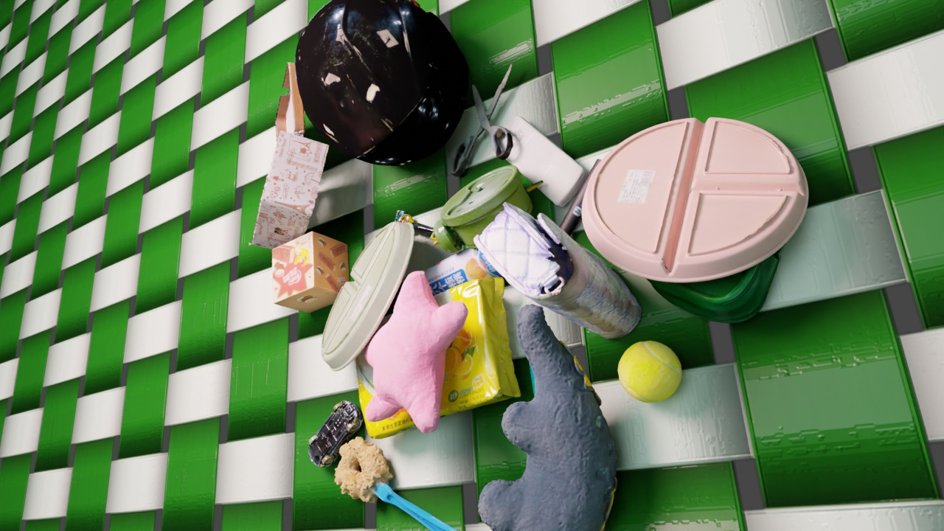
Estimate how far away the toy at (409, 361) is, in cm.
82.8
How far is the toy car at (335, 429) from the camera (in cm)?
97.6
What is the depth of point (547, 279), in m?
0.697
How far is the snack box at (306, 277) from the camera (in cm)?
106.2
